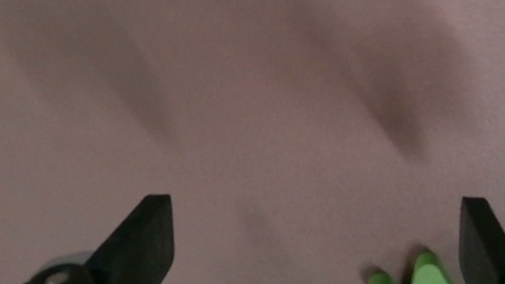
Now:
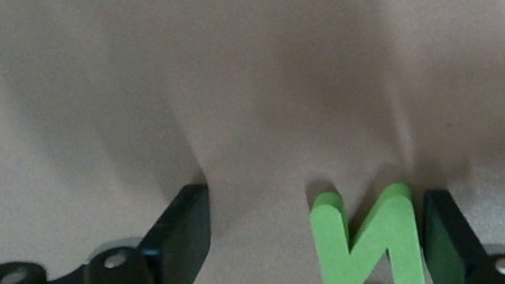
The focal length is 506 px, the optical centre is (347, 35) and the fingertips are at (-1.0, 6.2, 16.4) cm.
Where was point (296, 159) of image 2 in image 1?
[341, 242]
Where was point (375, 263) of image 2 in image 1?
out of view
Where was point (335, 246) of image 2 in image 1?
out of view
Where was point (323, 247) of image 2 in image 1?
out of view
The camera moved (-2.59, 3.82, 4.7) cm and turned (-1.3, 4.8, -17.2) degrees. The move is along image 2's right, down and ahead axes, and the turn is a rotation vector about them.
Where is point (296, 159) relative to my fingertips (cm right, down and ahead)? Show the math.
Same point in image 1: (341, 242)
Lens distortion: small
With the camera's turn undone = (341, 242) rotated by (1.3, -4.8, 17.2) degrees = (240, 213)
Parallax in x = 240 - 296 = -56 px
Pixels from centre = 240 - 347 = -107 px
Depth = (focal length · move right - pixels from centre · move ahead) / parallax = (506 · (-2.59) - (-107) · 4.7) / (-56) = (-1310.54 - (-502.9)) / (-56) = -807.64 / (-56) = 14.4 cm
Right of the camera = (x - centre x) · depth / focal length = (296 - 347) · 14.4 / 506 = -1.5 cm
Down from the camera = (y - centre y) · depth / focal length = (159 - 35) · 14.4 / 506 = 3.5 cm
Offset = (right, down, depth) - fingertips = (-1.5, 3.5, 14.4) - (-1.0, 6.2, 16.4) = (-0.5, -2.7, -2.0) cm
Between the fingers? no
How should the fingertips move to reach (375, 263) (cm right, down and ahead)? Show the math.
Same point in image 1: out of view, so can't triangulate
Depth by eye ≈ 14.5 cm
Right of the camera = (x - centre x) · depth / focal length = (375 - 347) · 14.5 / 506 = 0.8 cm
Down from the camera = (y - centre y) · depth / focal length = (263 - 35) · 14.5 / 506 = 6.5 cm
Offset = (right, down, depth) - fingertips = (0.8, 6.5, 14.5) - (-1.0, 6.2, 16.4) = (1.8, 0.3, -1.9) cm
Between the fingers? yes
